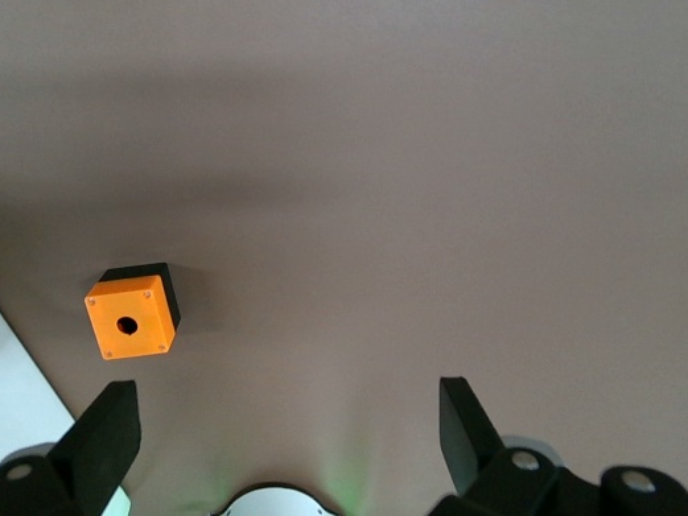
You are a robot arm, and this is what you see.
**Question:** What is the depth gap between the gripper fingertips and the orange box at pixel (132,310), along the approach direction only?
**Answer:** 14.0in

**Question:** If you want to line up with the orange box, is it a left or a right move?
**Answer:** left

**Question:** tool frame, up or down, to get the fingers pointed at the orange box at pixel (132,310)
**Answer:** down

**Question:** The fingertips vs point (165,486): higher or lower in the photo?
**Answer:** higher

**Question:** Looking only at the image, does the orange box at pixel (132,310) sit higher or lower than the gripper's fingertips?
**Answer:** higher

